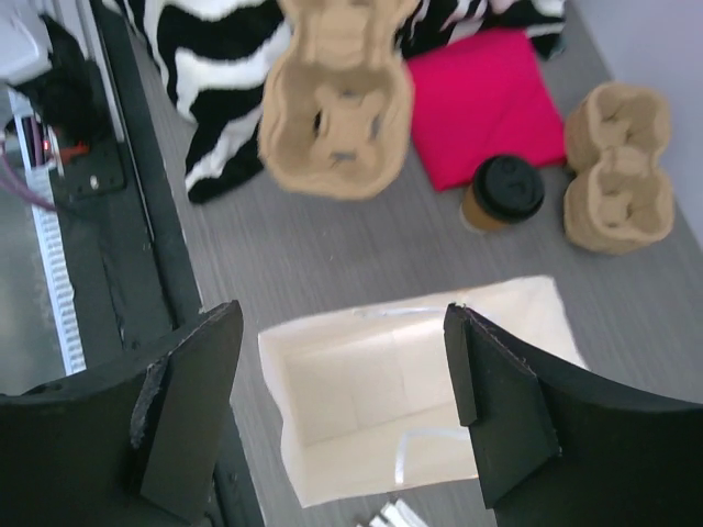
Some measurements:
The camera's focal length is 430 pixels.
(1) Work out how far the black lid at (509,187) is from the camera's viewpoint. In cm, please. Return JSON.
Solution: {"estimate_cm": 50.5}
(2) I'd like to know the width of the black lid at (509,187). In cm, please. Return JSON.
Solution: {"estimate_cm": 8.4}
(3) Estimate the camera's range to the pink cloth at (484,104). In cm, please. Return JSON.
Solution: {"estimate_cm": 61.7}
